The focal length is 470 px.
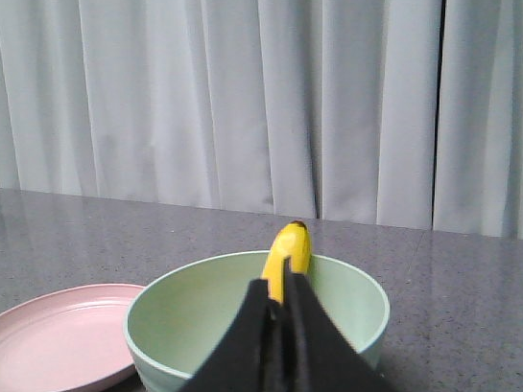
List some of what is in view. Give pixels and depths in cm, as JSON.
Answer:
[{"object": "bowl", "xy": [208, 320], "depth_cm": 43.9}, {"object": "plate", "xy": [44, 343], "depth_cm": 50.1}, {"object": "banana", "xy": [292, 246], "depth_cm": 42.3}]

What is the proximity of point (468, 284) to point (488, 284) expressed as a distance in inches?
0.98

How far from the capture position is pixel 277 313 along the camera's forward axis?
95 millimetres

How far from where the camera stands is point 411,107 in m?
0.738

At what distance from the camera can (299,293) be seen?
3.99 inches

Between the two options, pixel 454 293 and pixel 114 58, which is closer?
pixel 454 293

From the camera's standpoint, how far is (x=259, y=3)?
79.1 cm

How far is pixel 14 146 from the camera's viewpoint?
1.175 metres

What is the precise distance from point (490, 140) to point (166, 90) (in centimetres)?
59.4

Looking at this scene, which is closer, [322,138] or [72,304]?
[72,304]

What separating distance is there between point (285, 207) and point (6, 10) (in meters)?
0.762

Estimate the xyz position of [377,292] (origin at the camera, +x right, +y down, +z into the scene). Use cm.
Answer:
(9.1, 7.6, 37.3)

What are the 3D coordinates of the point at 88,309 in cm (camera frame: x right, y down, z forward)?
(-19.9, 13.0, 55.5)

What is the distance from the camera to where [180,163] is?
966 mm

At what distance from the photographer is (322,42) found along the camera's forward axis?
30.03 inches

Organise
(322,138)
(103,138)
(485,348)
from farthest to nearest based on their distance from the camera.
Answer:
(103,138) > (322,138) > (485,348)

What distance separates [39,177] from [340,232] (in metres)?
0.770

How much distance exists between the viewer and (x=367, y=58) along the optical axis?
75.6cm
